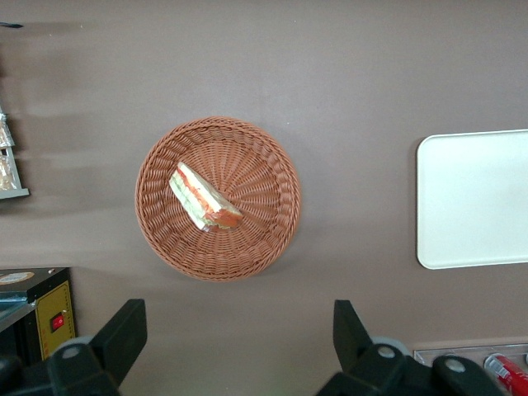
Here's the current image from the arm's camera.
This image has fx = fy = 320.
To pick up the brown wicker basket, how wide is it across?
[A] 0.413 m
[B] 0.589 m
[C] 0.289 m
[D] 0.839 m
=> [C] 0.289 m
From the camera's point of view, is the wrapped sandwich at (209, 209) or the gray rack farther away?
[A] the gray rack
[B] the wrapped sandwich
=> [A] the gray rack
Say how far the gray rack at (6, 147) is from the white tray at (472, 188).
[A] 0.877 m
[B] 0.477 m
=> [A] 0.877 m
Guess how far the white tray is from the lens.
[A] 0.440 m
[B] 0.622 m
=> [B] 0.622 m
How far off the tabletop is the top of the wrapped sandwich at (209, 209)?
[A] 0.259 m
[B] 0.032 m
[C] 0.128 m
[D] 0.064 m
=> [C] 0.128 m
